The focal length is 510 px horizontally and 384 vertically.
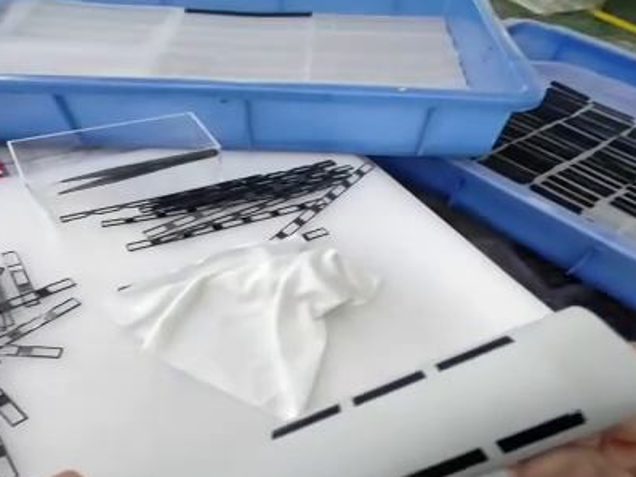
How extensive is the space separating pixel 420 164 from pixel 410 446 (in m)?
0.436

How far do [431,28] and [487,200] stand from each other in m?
0.305

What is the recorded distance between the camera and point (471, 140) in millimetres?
412

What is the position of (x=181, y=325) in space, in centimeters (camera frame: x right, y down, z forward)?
(-8.0, 6.9, 29.0)

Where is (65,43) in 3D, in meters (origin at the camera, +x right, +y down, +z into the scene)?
(-0.251, -0.253, 0.534)

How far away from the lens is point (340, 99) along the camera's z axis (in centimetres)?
37.8

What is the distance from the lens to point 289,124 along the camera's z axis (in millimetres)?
400

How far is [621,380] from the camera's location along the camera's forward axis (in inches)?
3.91

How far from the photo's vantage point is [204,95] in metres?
0.386

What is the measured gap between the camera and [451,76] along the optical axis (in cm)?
52.6

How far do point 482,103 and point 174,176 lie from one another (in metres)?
0.237

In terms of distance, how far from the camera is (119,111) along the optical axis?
0.396 metres

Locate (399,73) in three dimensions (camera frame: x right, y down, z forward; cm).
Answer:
(7.9, -21.3, 53.6)

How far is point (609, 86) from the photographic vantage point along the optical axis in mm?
676

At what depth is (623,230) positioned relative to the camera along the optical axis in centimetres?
50.4

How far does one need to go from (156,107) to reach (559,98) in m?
0.520
